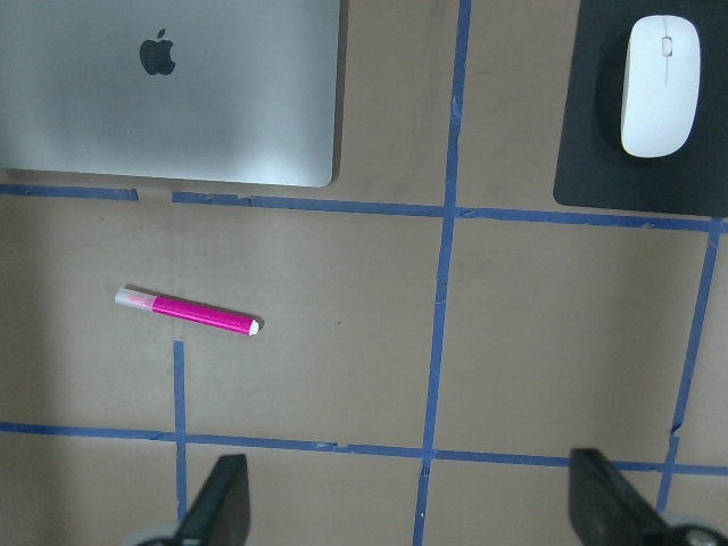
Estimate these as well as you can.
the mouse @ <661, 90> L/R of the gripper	right
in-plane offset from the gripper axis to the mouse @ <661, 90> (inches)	right: 8.6; up: 6.9
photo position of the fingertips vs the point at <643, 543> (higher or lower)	higher
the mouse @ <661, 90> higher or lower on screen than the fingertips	higher
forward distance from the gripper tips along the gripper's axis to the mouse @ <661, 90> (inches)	11.0
